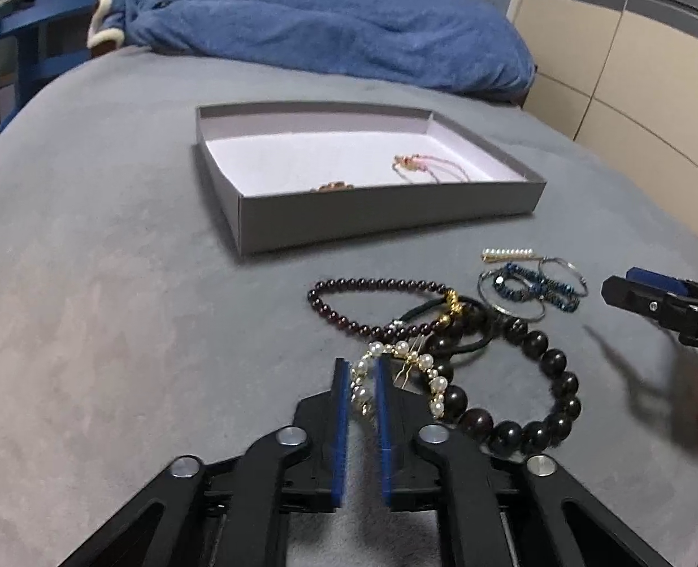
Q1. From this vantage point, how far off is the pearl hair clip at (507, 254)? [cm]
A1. About 23.9 cm

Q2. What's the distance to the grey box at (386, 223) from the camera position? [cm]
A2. About 22.1 cm

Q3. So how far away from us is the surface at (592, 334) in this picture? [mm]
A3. About 193 mm

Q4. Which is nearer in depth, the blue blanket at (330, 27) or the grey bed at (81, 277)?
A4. The grey bed

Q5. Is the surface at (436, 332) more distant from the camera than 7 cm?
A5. Yes

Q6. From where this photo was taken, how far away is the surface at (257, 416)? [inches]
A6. About 4.8 in

